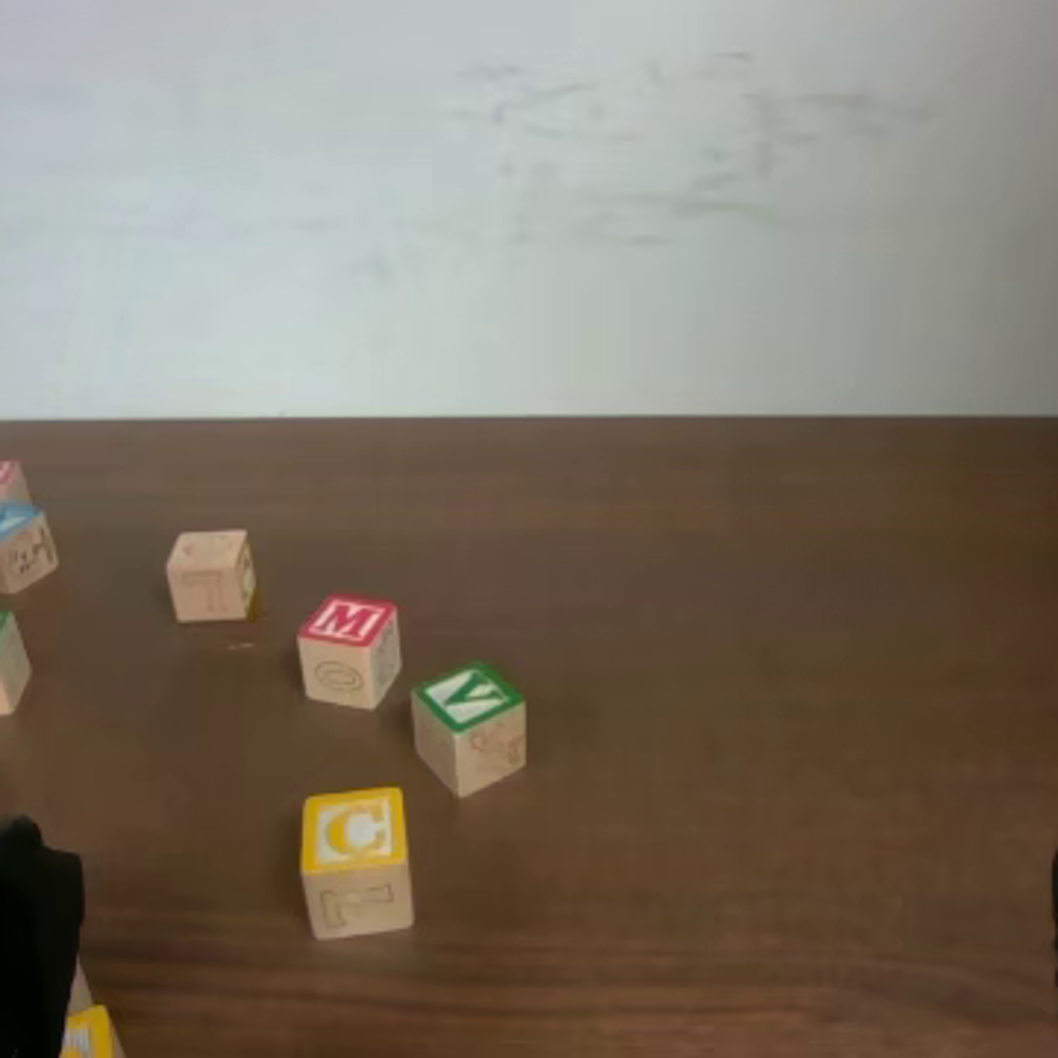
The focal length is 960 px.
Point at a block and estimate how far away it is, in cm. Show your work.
Location: (360, 897)
Opposite edges: (347, 795), (363, 932)
Span in the image = √((363 − 347)² + (932 − 795)²) = 138 px
Real span ≈ 4.0 cm
Distance from the camera = focal length × real span ÷ span in the image = 960 × 4.0 ÷ 138 = 27.8 cm
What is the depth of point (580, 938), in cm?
28.5
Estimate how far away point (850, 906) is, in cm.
29.4
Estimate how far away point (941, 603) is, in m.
0.44
